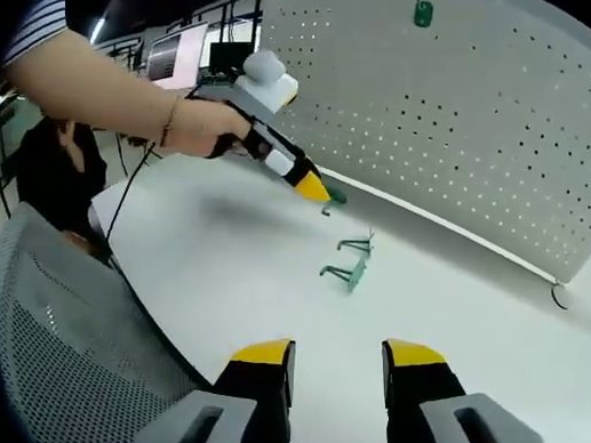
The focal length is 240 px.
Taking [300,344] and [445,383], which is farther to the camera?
[300,344]

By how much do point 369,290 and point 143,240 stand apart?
310mm

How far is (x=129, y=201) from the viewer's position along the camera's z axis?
374mm

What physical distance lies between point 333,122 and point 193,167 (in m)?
0.30

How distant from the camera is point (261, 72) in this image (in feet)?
0.73

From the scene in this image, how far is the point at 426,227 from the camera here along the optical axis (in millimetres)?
333

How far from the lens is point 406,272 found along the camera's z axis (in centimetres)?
26.5

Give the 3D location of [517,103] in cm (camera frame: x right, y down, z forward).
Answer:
(27.2, -15.8, 18.0)

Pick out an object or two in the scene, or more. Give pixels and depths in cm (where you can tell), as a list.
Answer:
- pegboard (470, 106): 23.1 cm
- mesh chair (57, 347)

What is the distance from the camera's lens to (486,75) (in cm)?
19.3

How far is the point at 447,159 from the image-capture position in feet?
0.95

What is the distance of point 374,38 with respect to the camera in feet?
0.87

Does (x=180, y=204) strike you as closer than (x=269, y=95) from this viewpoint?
No

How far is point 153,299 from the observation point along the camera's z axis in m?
0.23

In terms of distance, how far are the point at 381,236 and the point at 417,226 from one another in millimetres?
72

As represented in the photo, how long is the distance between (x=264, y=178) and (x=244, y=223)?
0.13m

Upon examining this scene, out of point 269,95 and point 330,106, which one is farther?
point 330,106

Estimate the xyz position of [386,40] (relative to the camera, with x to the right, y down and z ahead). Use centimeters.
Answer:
(11.8, -26.5, 25.8)
